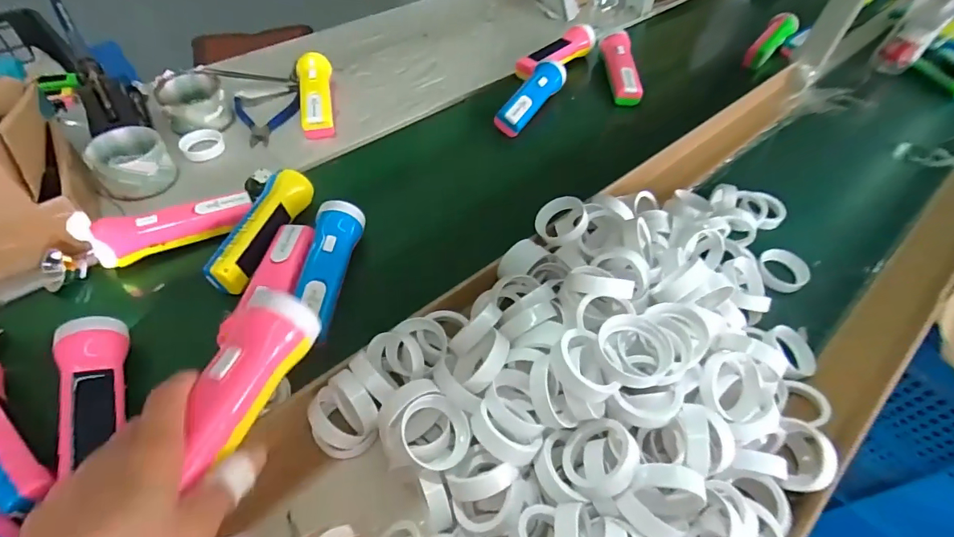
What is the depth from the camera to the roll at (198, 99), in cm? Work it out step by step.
Edge pixels: (156, 102), (231, 102)
Actual size across the view: about 10.5 cm
Size in pixels = 231 - 156 = 75 px
Focal length: about 480 px
Distance = focal length * actual size / size in pixels = 480 * 10.5 / 75 = 67.2 cm
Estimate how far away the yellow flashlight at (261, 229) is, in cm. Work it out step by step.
Edge pixels: (302, 173), (215, 287)
Actual size across the view: about 16.0 cm
Size in pixels = sqrt((302 - 215)^2 + (287 - 173)^2) = 143 px
Distance = focal length * actual size / size in pixels = 480 * 16.0 / 143 = 53.7 cm
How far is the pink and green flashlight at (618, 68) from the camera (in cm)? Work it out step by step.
Edge pixels: (612, 33), (632, 106)
Actual size across the view: about 12.7 cm
Size in pixels = sqrt((632 - 612)^2 + (106 - 33)^2) = 76 px
Distance = focal length * actual size / size in pixels = 480 * 12.7 / 76 = 80.2 cm
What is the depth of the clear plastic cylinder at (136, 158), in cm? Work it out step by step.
Edge pixels: (85, 163), (175, 163)
Actual size across the view: about 11.1 cm
Size in pixels = 175 - 85 = 90 px
Distance = focal length * actual size / size in pixels = 480 * 11.1 / 90 = 59.2 cm
